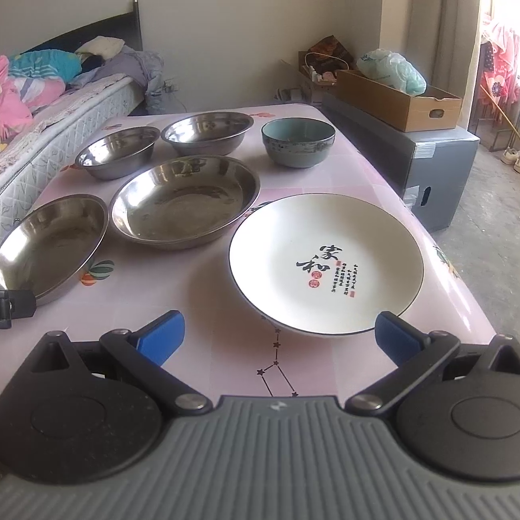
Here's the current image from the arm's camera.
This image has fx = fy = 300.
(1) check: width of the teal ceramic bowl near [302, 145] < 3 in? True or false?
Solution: False
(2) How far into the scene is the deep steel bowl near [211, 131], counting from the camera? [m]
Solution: 0.533 m
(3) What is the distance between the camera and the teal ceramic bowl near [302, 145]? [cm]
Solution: 40.4 cm
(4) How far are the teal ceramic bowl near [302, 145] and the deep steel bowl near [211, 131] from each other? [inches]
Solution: 8.7 in
